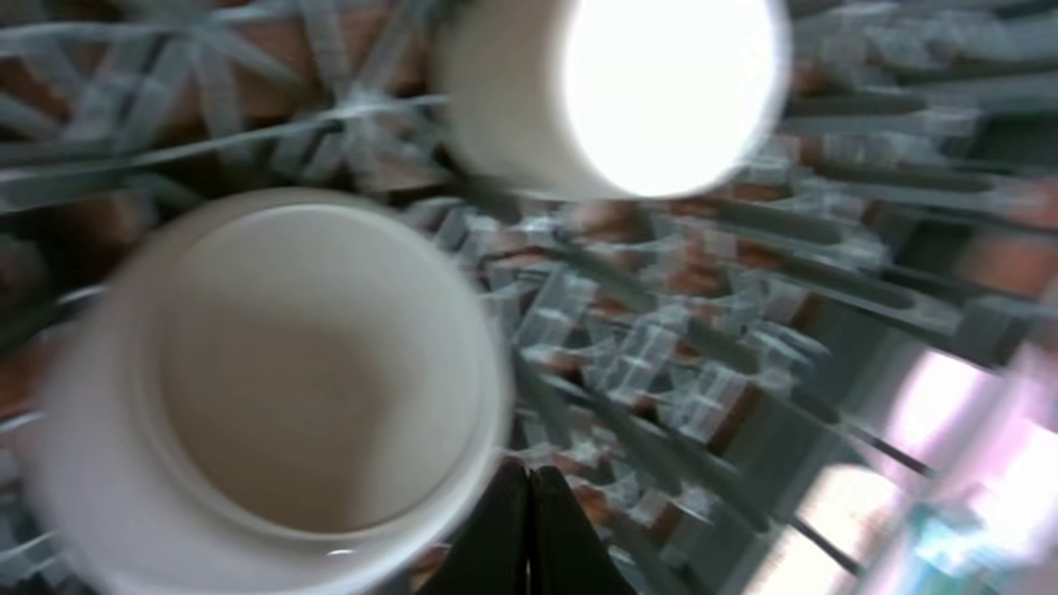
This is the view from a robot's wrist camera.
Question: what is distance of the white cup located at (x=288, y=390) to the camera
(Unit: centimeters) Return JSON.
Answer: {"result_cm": 13.3}

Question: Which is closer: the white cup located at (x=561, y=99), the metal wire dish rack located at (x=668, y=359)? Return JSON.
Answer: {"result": "white cup"}

